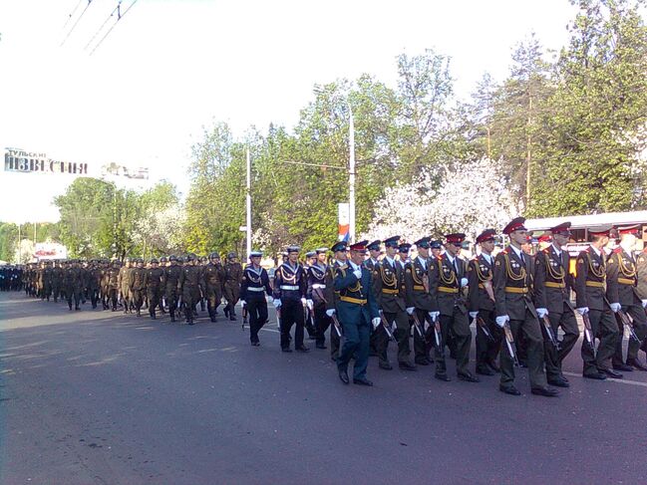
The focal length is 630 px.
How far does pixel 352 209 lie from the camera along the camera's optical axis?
24.5m

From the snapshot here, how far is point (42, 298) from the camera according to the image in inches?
1302

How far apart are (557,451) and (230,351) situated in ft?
23.8

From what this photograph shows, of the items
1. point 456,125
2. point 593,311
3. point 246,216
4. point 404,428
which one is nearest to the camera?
point 404,428

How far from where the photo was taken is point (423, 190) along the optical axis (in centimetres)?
3117

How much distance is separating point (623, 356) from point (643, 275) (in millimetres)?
1555

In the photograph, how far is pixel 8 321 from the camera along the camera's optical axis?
19.5 meters

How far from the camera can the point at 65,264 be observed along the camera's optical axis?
92.1 ft

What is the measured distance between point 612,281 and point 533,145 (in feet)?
73.9

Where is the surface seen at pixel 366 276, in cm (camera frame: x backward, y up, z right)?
(-862, -46, 59)

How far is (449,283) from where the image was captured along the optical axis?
8.98 m

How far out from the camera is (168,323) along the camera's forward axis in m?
17.5

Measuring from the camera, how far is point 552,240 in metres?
8.55

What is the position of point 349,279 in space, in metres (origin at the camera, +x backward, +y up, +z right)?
(-8.38, -0.49, 0.35)

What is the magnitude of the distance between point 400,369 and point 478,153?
3001 cm

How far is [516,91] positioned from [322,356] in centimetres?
3456

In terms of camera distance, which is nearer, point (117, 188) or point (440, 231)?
point (440, 231)

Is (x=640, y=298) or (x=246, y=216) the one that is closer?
(x=640, y=298)

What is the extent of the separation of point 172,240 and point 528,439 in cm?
4579

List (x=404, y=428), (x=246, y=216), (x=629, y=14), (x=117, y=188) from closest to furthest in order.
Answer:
1. (x=404, y=428)
2. (x=629, y=14)
3. (x=246, y=216)
4. (x=117, y=188)

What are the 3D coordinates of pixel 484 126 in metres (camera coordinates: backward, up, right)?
(-41.84, 7.70, 10.69)

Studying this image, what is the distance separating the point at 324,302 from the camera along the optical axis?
11883 mm

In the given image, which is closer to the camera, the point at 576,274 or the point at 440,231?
the point at 576,274
